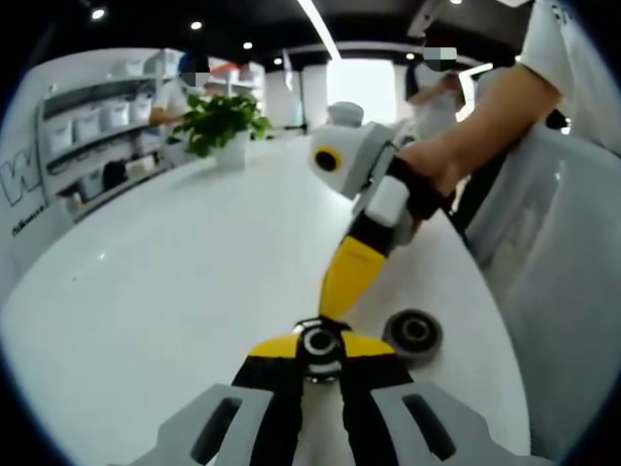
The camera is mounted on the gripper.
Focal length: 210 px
<question>does the surface at (214,228) sit closer to the lens than the surface at (388,114) does</question>
<answer>Yes</answer>
<question>Report the point-to-point distance between the surface at (388,114) and the surface at (214,228). Round it.</question>
<answer>495 centimetres</answer>
<question>In this picture, how far from the camera is the surface at (174,129)? Round it.</question>
<answer>58 centimetres</answer>
<question>Using depth, how far is the surface at (382,212) from the surface at (354,210)? Round it.</question>
<answer>8 centimetres</answer>
<question>Give an estimate of the distance between the surface at (247,189) and the surface at (174,129). Round it.</question>
<answer>43 centimetres</answer>
<question>What's the camera-distance offset of the surface at (247,189) beyond the surface at (382,212)? Round it.</question>
<answer>34 centimetres</answer>
<question>Need depth of the surface at (354,210) from the camera. Round it.</question>
<answer>20 centimetres</answer>
